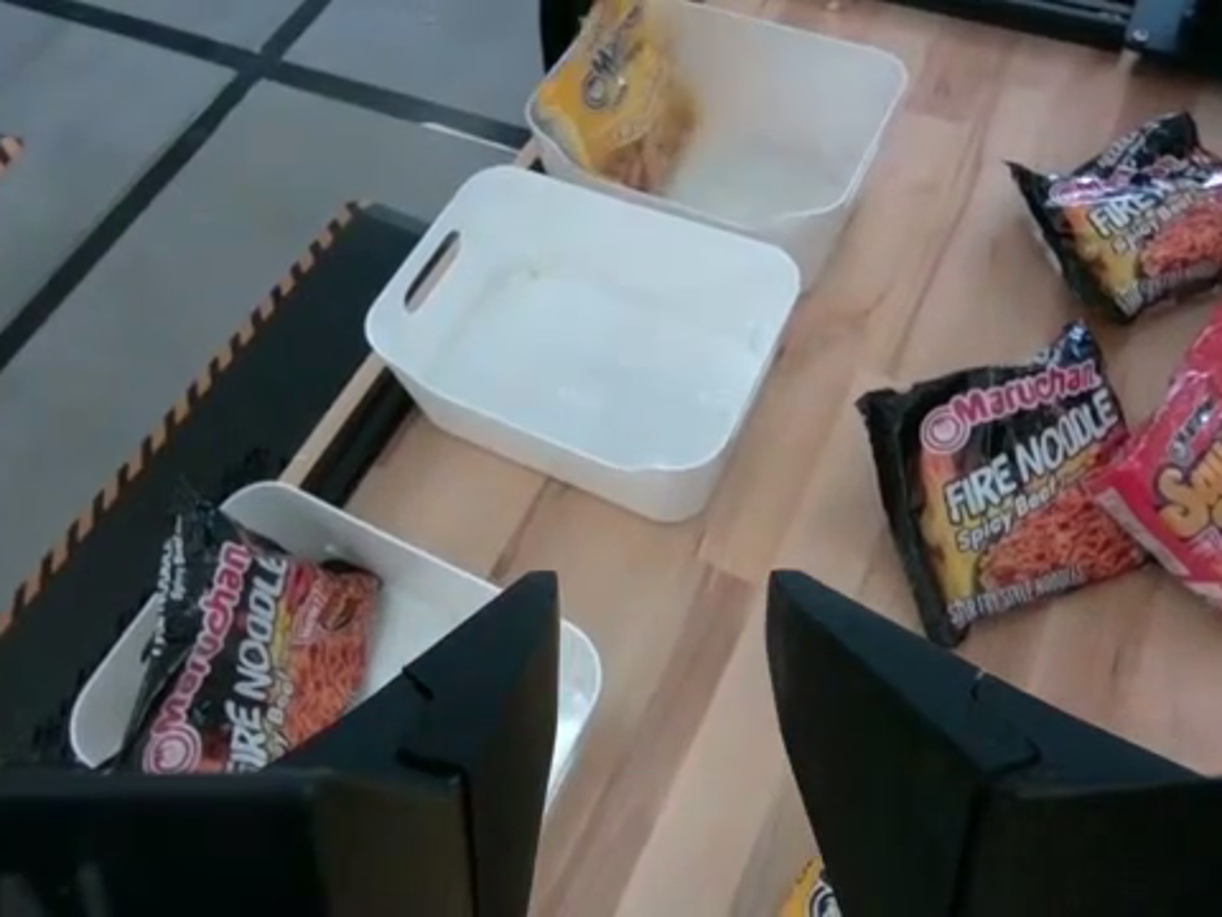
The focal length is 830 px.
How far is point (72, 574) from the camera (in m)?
1.385
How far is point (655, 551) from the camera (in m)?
0.445
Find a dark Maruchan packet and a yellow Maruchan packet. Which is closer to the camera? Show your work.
Dark Maruchan packet: pixel (994, 436), depth ≈ 39.4 cm
Yellow Maruchan packet: pixel (614, 110), depth ≈ 47.9 cm
Comparison: 39.4 < 47.9
Answer: dark Maruchan packet
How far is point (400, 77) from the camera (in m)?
1.968
